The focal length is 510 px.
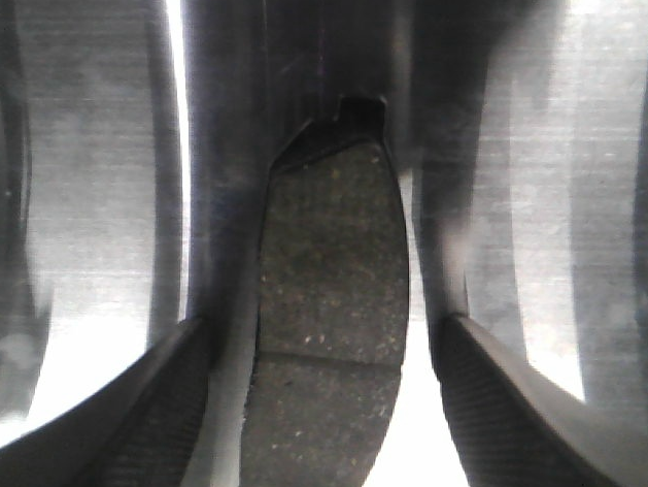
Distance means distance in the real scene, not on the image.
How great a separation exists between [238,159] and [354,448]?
7.2 cm

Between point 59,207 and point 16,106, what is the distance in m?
0.026

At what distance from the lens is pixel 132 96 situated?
11.8 cm

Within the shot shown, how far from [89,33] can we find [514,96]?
98mm

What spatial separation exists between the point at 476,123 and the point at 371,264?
0.045 metres

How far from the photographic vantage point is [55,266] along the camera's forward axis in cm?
13.6

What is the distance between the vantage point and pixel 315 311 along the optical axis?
10.9 centimetres

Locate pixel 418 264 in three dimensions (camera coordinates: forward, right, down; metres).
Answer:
(0.133, 0.025, 0.006)

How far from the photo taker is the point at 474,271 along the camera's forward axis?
13.3 cm

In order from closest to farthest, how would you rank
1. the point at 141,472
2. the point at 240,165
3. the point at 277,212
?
the point at 141,472
the point at 277,212
the point at 240,165

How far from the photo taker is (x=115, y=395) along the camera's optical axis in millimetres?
83

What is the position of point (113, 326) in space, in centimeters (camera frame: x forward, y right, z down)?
(14.2, -5.8, 2.3)

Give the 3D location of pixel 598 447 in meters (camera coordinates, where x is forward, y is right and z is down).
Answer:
(0.067, 0.035, 0.026)

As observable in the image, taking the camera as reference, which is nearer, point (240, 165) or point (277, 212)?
point (277, 212)

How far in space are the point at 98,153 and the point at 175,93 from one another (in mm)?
25

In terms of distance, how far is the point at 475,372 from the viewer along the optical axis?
10.1 centimetres

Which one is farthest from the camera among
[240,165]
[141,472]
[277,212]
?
[240,165]

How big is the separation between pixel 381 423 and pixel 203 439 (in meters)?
0.061

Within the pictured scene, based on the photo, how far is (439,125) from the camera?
12.1 centimetres

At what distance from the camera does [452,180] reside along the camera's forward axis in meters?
0.126

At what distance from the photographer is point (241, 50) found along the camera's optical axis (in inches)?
4.59

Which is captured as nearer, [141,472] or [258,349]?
[141,472]

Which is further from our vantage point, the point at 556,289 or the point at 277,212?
the point at 556,289
